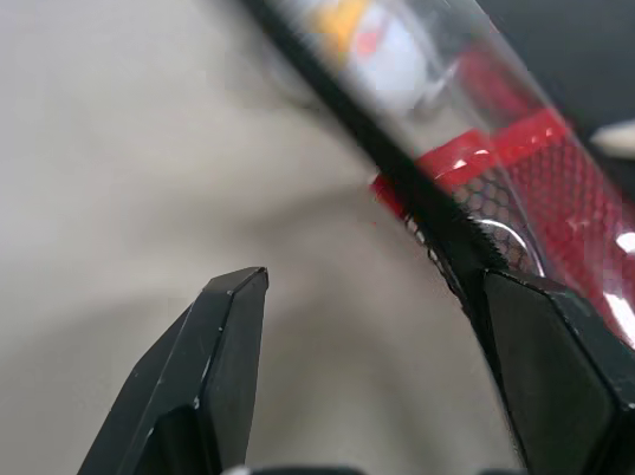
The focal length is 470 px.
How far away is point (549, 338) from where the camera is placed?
72 millimetres

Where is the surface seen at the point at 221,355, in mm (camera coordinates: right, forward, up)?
(-14, 68, -17)

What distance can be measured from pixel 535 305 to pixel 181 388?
0.057m

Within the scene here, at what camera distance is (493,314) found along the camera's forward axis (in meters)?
0.093

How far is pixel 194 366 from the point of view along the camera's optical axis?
6.6cm

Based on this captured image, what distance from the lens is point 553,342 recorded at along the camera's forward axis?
7.0cm

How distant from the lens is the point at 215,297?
0.256 ft

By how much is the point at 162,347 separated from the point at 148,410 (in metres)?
0.010

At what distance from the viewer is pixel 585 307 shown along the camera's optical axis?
72mm

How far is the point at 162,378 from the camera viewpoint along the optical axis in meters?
0.065

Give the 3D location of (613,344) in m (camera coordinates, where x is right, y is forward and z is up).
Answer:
(0.043, 0.065, -0.015)

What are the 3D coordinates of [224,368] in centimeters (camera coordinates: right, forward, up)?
(-1.4, 6.9, -1.9)

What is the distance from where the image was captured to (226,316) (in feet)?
0.243

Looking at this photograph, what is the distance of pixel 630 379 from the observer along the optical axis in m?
0.060
